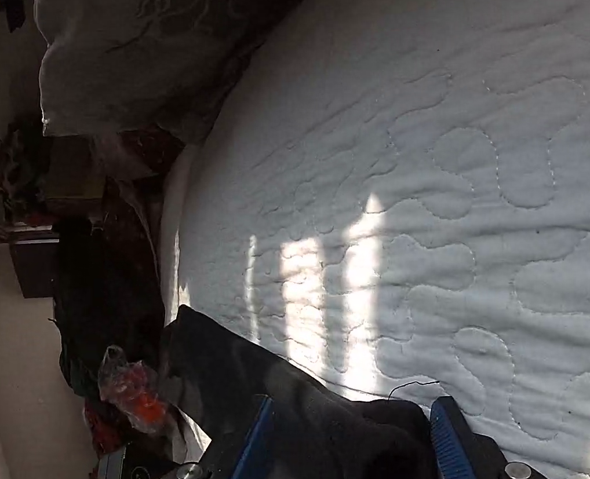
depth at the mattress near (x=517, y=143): 8 cm
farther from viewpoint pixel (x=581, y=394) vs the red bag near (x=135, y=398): the red bag near (x=135, y=398)
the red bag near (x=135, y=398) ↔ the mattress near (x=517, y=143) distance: 91 cm
